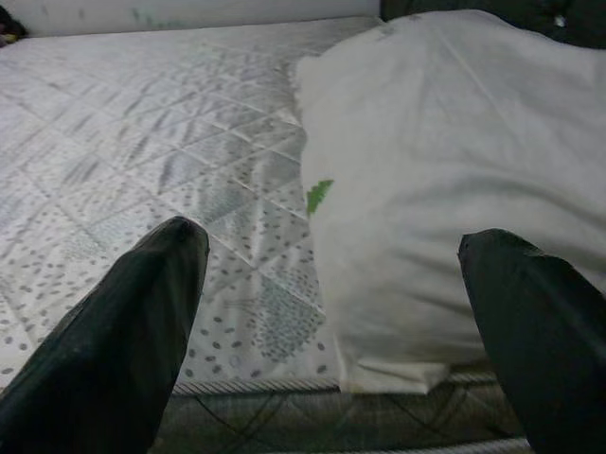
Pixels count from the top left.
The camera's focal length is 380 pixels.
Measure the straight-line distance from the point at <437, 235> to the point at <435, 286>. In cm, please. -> 3.4cm
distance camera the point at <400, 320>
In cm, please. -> 27.9cm
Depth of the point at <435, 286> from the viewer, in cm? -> 26.5cm
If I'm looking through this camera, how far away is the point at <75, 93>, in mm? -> 869mm
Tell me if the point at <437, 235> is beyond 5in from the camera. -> yes
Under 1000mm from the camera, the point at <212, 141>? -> yes
